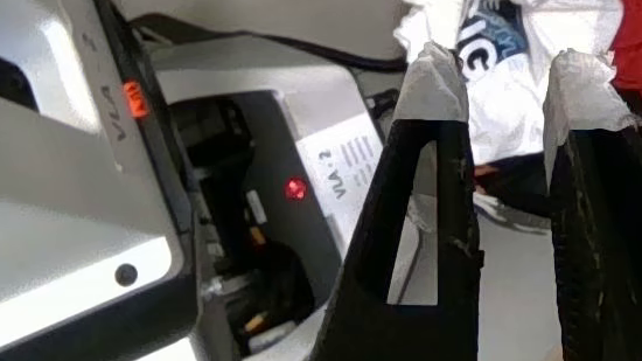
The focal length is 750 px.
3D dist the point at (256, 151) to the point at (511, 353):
49.9 cm
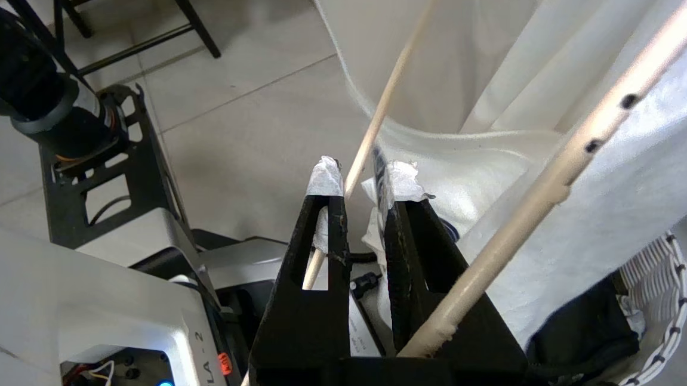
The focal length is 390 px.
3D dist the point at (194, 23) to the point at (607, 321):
116.7 cm
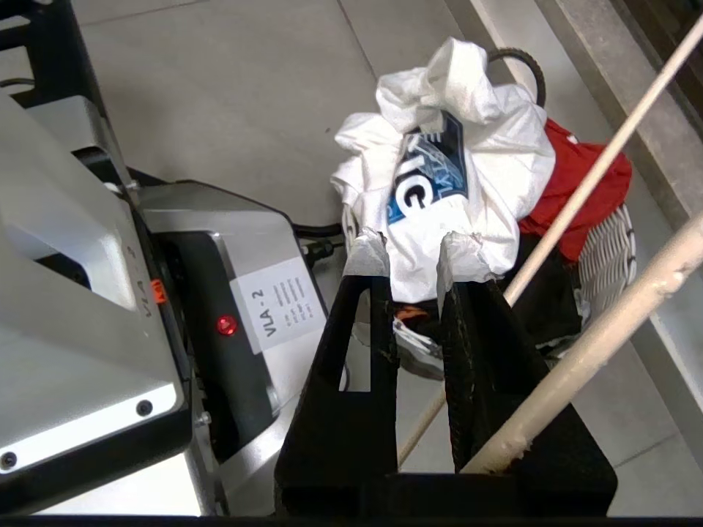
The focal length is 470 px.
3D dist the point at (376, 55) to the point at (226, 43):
32.5 cm
